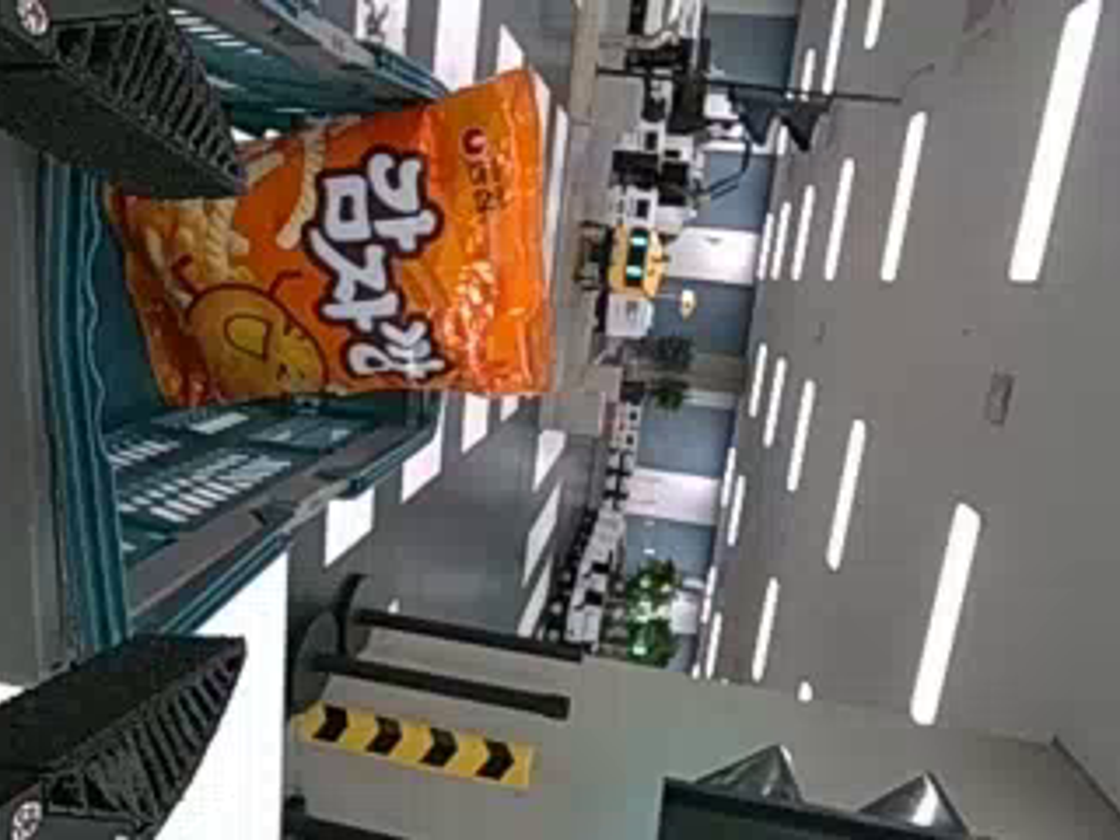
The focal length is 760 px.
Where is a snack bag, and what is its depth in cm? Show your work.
Position in the image: (351, 281)
Edge pixels: (145, 327), (539, 229)
Apparent size = √((539 - 145)² + (327 - 229)²) = 406 px
Actual size ≈ 22.0 cm
Distance from the camera = focal length · actual size / apparent size = 760 · 22.0 / 406 = 41.2 cm
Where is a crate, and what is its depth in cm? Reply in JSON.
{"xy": [99, 509], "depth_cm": 19.2}
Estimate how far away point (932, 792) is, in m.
1.751
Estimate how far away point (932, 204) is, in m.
5.123
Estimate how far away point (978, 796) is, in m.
2.475
